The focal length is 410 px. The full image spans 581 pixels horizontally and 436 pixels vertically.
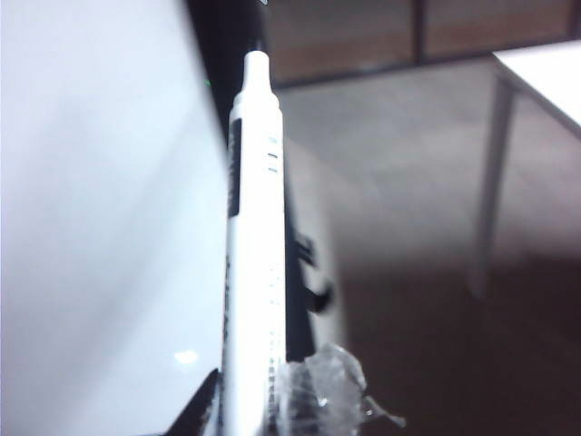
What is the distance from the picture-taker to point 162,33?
215 mm

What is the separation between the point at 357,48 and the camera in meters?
2.875

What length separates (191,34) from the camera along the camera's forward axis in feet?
0.711

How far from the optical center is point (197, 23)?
0.210 m

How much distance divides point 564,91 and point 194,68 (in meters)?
0.787

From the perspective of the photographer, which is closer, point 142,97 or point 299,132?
point 142,97

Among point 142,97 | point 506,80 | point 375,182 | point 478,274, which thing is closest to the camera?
point 142,97

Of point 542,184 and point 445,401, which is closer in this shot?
point 445,401

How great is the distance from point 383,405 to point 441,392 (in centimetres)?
16.5

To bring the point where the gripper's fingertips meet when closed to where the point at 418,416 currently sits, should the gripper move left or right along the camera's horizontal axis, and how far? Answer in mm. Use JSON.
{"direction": "right", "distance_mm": 338}

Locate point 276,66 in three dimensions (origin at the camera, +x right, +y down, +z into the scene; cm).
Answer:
(-13.5, -105.4, 290.9)

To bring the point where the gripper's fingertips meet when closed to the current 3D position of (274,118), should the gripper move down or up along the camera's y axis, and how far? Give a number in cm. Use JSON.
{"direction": "up", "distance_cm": 6.5}

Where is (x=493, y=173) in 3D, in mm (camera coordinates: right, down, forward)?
(534, -115, 1120)

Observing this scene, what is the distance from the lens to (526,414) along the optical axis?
3.524 ft

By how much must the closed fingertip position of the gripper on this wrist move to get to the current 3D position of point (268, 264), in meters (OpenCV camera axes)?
(0.002, -0.026, 0.002)

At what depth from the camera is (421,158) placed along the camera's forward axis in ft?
6.761

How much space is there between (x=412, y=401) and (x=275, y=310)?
3.934 feet

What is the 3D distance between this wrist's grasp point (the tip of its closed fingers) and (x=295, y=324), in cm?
24.7

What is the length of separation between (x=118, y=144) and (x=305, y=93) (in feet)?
9.166

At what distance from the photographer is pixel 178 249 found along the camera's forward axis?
300 mm

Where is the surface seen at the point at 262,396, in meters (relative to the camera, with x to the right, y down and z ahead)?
(-0.007, 0.038, 0.087)

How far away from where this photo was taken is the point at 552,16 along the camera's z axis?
9.172 ft

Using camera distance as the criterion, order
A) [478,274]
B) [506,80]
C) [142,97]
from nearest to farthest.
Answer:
[142,97]
[506,80]
[478,274]

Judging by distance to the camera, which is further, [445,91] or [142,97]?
[445,91]

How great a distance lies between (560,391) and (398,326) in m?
0.454

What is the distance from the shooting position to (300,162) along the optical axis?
7.177ft

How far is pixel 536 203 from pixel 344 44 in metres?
1.752
